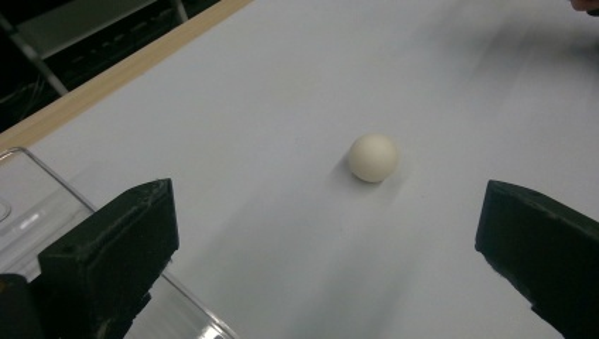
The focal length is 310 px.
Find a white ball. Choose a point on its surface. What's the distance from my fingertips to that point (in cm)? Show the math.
Where the fingertips would meet: pixel (325, 190), depth ≈ 11.4 cm
White ball: pixel (373, 158), depth ≈ 24.0 cm
Ahead = object depth − fingertip depth = 24.0 − 11.4 = 12.6 cm
Right of the fingertips ≈ 4.8 cm
Down from the fingertips ≈ -1.6 cm
Straight-line distance = √(ahead² + right² + down²) = √(12.6² + 4.8² + (-1.6)²) = 13.6 cm
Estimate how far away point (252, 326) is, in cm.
20.5
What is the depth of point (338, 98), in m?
0.338
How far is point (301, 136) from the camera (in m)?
0.308
